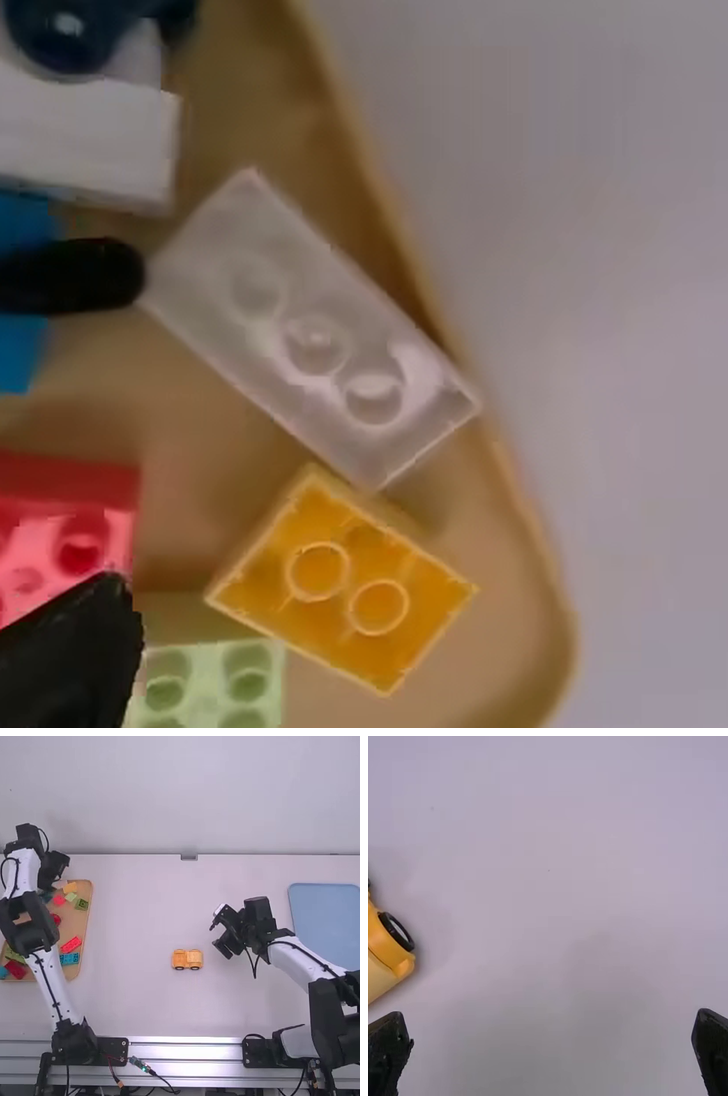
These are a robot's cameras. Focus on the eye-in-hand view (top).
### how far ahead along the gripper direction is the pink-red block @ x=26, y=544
Around 2.5 cm.

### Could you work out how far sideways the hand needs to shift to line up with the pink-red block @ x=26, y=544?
Left 7.2 cm.

